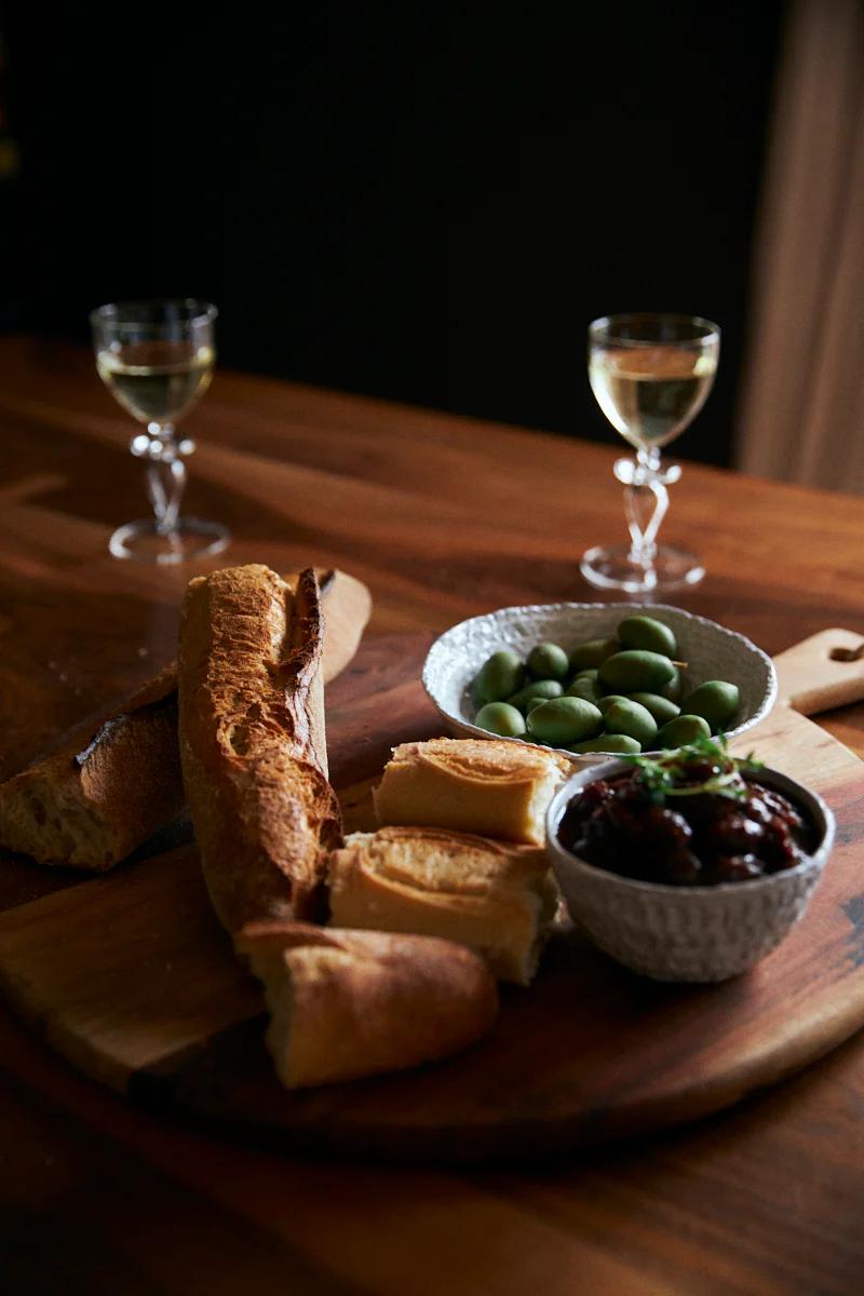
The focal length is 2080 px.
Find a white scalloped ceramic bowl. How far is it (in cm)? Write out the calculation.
Pixel: (578, 629)
Edges: (428, 655), (770, 657)
Apparent size = √((770 − 428)² + (657 − 655)²) = 342 px
Physical size ≈ 14.0 cm
Distance from the camera = focal length × physical size / apparent size = 2080 × 14.0 / 342 = 85.1 cm
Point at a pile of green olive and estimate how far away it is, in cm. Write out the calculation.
Pixel: (603, 693)
Edges: (470, 693), (740, 699)
Apparent size = √((740 − 470)² + (699 − 693)²) = 270 px
Physical size ≈ 10.6 cm
Distance from the camera = focal length × physical size / apparent size = 2080 × 10.6 / 270 = 81.7 cm
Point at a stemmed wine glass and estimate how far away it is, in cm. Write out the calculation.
Pixel: (649, 417)
Edges: (638, 591), (657, 313)
Apparent size = √((657 − 638)² + (591 − 313)²) = 279 px
Physical size ≈ 13.4 cm
Distance from the camera = focal length × physical size / apparent size = 2080 × 13.4 / 279 = 99.9 cm
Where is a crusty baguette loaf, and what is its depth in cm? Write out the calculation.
Pixel: (255, 743)
Edges: (245, 566), (268, 916)
Apparent size = √((268 − 245)² + (916 − 566)²) = 351 px
Physical size ≈ 12.5 cm
Distance from the camera = focal length × physical size / apparent size = 2080 × 12.5 / 351 = 74.1 cm
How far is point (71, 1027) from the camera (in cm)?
65.7
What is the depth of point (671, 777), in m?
0.666
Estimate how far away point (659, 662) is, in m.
0.823
